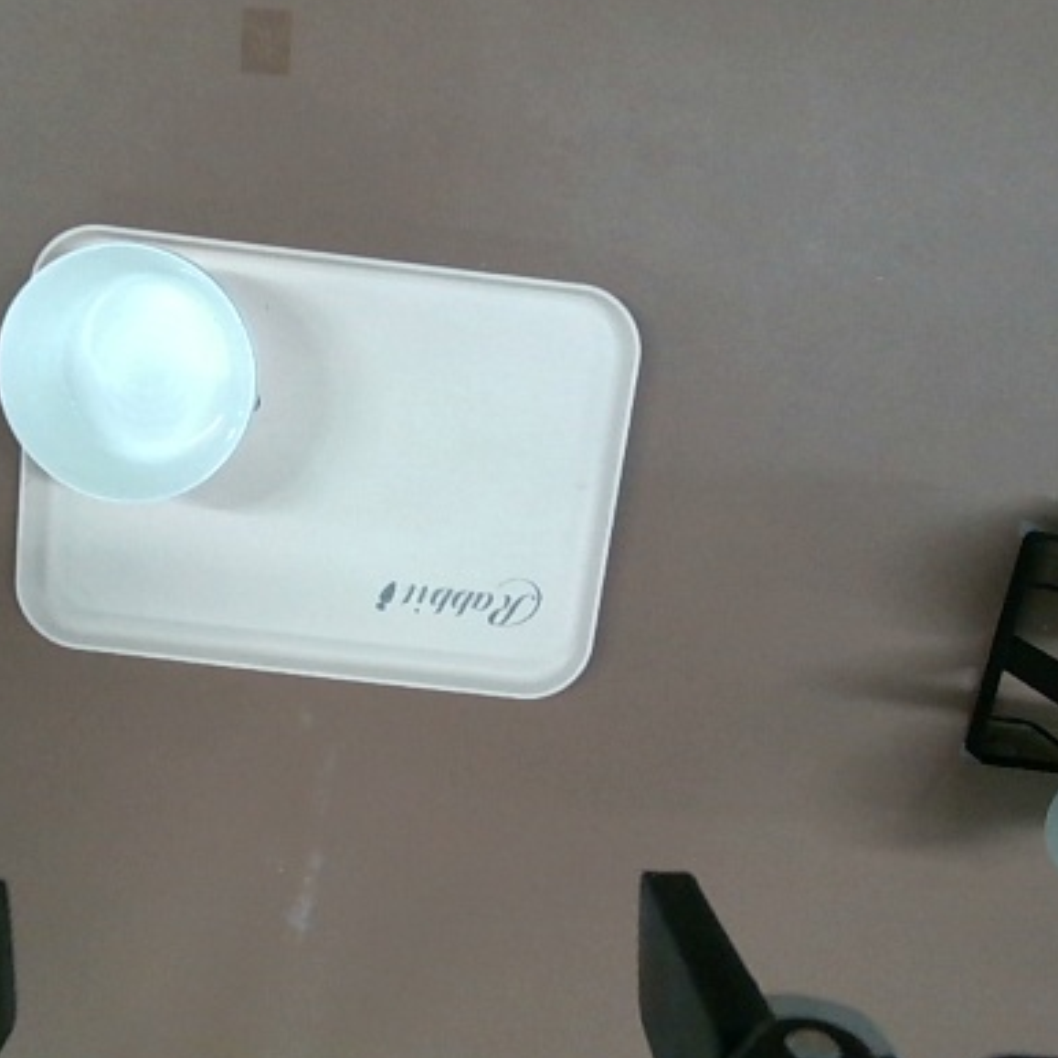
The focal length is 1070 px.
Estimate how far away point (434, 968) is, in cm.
61.5
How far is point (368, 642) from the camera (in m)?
0.574
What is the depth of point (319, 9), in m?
0.509
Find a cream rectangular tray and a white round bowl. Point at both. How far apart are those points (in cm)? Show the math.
Cream rectangular tray: at (404, 524), depth ≈ 56.1 cm
White round bowl: at (124, 365), depth ≈ 52.8 cm
Gap across the image ≈ 16.0 cm
Depth gap = 56.1 − 52.8 = 3.3 cm
Straight-line distance = √(gap across the image² + depth gap²) = √(16.0² + 3.3²) = 16.3 cm
